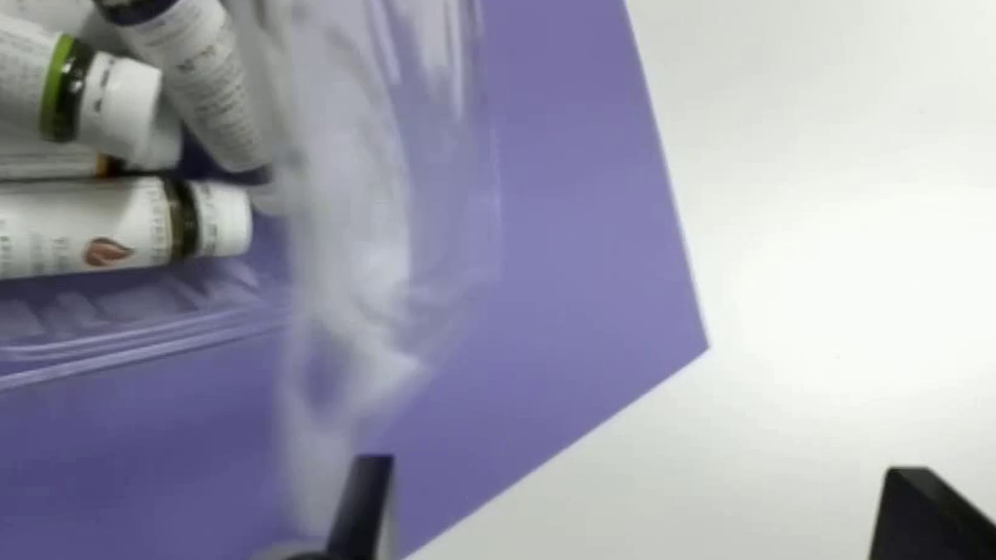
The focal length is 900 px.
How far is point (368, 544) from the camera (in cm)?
12.6
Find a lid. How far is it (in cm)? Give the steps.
Pixel: (219, 200)
Edges: (216, 183), (228, 256)
Size in the image = sqrt((228 - 216)^2 + (256 - 183)^2) = 74 px
Actual size ≈ 2.0 cm
Distance = focal length * actual size / size in the image = 900 * 2.0 / 74 = 24.3 cm
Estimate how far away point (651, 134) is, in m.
0.356
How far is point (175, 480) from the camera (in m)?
0.276
